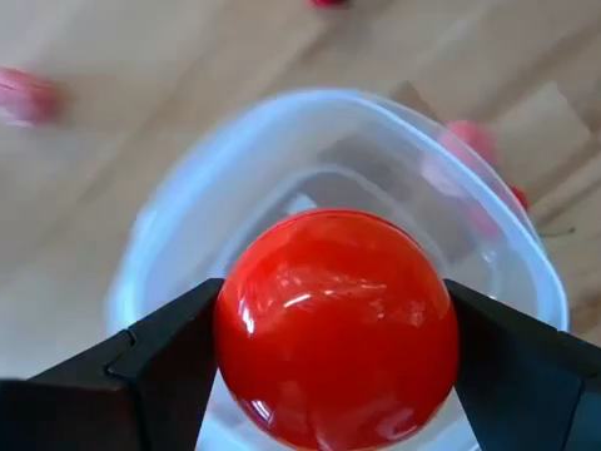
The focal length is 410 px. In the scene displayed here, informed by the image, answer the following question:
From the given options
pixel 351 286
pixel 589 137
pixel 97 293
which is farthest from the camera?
pixel 97 293

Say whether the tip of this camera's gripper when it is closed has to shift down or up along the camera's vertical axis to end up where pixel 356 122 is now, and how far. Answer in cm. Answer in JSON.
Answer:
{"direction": "up", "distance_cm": 7.1}

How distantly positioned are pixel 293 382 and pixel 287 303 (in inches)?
0.61

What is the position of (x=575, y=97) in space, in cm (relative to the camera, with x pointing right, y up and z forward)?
(12.9, 6.0, 19.0)

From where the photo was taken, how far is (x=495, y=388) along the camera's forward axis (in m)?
0.079

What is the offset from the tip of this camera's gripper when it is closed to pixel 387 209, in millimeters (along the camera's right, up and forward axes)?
(34, 28, 98)

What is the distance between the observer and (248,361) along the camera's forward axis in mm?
82

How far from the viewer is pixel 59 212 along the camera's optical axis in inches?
8.53

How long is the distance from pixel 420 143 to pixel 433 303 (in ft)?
0.438

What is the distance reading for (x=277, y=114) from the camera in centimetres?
20.2

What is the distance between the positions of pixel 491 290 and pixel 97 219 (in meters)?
0.212

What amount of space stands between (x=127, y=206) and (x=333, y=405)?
17.4 cm

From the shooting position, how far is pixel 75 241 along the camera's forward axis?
0.220 meters

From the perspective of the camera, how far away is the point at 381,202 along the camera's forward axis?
0.680ft

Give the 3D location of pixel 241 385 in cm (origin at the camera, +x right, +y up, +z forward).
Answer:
(-1.2, -3.3, 8.4)

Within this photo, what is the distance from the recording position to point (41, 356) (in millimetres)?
236

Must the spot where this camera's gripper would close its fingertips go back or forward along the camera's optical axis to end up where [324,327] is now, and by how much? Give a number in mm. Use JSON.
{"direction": "back", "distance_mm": 31}

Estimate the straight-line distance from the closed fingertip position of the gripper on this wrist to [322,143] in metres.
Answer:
0.112

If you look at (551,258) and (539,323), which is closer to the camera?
(539,323)

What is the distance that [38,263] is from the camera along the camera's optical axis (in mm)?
223

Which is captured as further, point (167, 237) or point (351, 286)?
point (167, 237)

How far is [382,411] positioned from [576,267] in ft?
0.588

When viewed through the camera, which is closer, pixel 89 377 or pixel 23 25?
pixel 89 377

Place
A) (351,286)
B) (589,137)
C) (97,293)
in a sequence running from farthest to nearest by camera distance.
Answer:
(97,293) > (589,137) > (351,286)

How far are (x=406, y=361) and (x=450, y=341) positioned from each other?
0.011 metres

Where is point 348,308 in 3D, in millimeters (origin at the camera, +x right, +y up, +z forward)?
(9, -16, 78)

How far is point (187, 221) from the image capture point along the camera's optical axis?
21.5 centimetres
